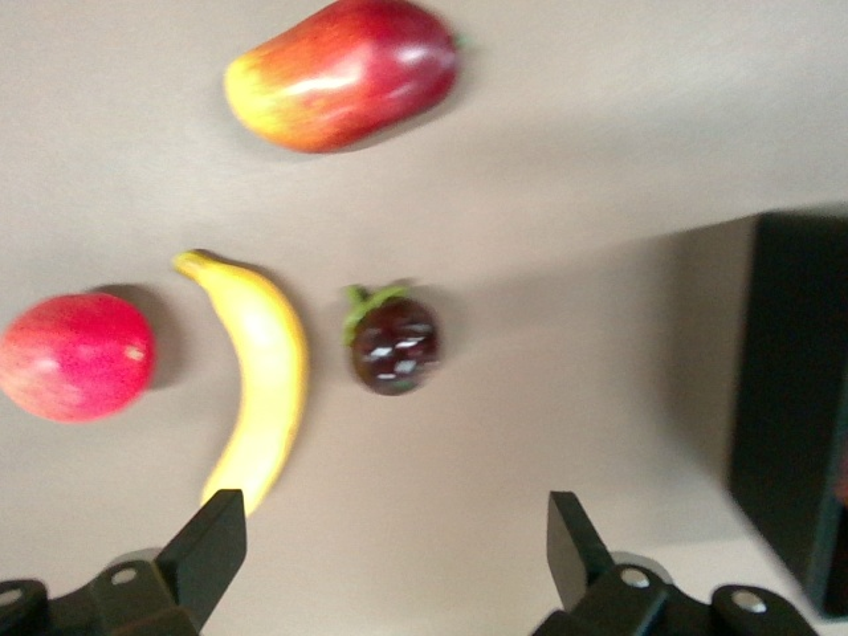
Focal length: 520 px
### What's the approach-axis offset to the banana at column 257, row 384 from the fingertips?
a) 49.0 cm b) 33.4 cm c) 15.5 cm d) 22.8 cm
c

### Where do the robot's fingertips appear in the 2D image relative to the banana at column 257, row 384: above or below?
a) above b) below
b

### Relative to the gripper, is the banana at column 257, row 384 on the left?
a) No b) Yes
b

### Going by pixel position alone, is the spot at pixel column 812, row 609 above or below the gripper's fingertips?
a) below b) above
a

